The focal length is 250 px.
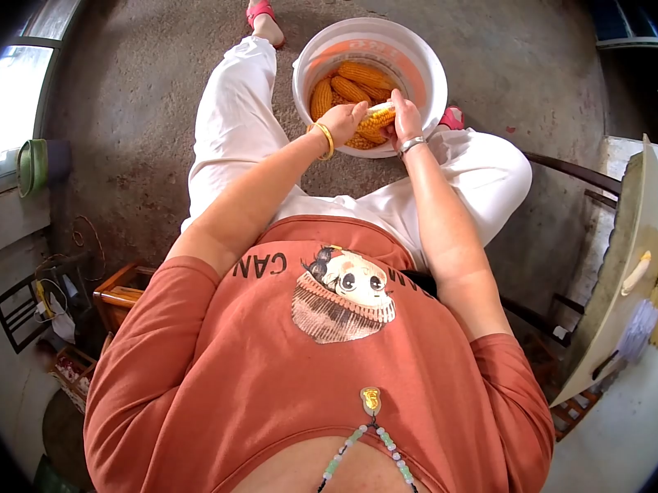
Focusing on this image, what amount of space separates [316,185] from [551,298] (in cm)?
151.5

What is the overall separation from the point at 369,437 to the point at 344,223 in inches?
10.07

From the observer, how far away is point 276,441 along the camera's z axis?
0.116 metres

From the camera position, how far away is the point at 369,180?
810mm

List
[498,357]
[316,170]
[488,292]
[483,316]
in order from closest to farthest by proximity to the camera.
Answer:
[498,357]
[483,316]
[488,292]
[316,170]

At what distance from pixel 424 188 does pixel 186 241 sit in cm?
33.9

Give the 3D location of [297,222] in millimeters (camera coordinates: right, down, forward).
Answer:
(-41, -31, 325)

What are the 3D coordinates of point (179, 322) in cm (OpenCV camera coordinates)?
(-12.3, 6.2, 17.5)

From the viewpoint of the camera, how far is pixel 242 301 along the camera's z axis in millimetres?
194

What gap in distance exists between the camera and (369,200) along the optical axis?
0.462 meters

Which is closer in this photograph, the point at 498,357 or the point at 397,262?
the point at 498,357

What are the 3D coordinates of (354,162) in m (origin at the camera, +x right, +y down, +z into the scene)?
(0.081, -0.273, 0.786)

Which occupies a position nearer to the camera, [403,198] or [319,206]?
[319,206]

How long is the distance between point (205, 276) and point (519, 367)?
334 millimetres

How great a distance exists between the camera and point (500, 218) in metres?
0.361

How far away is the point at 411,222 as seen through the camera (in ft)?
1.339

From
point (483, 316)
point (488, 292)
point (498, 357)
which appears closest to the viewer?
point (498, 357)

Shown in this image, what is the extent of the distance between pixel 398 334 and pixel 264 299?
11.3cm

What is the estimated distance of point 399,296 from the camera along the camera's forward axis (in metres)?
0.222

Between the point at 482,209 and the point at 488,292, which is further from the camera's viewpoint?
the point at 482,209

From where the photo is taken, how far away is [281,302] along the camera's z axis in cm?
20.2

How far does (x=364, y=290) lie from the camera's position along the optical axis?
9.00 inches

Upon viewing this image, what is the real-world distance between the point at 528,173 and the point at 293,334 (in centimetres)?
46.1
